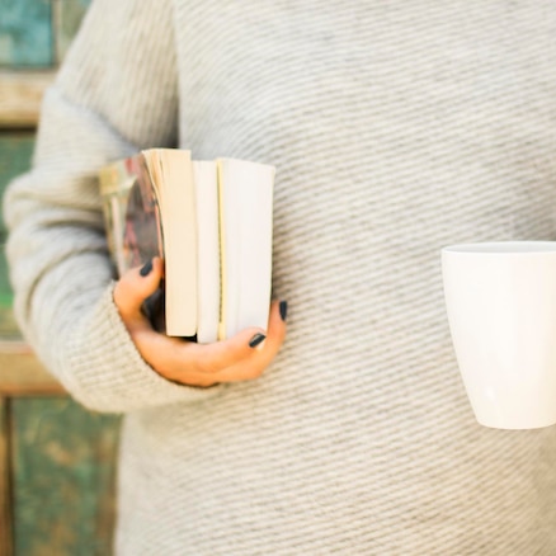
**How much distance separates the camera from the stack of book near column 194, row 238, in inches? Digits only.**
28.6

**What's the distance from my viewpoint to the spot at column 288, row 128, in inches? Digits only.**
32.0

**Which lies at the greater depth: the spot at column 156, row 109 or the white ceramic mug near column 517, row 326?**
spot at column 156, row 109

**Could you estimate how far the spot at column 427, row 85 is from the camera, in inches? Digits only.**
32.3

**camera to the spot at column 71, row 268 distance pls
(in inches) Digits only.**
33.2

